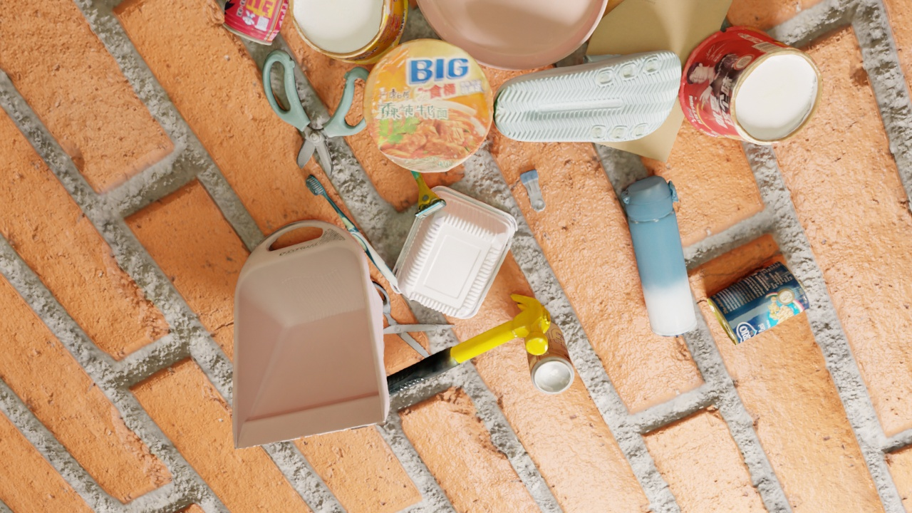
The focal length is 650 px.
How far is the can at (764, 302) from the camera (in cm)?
90.4
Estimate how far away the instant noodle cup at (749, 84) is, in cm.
77.7
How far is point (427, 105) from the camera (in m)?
0.739
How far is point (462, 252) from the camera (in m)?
0.868
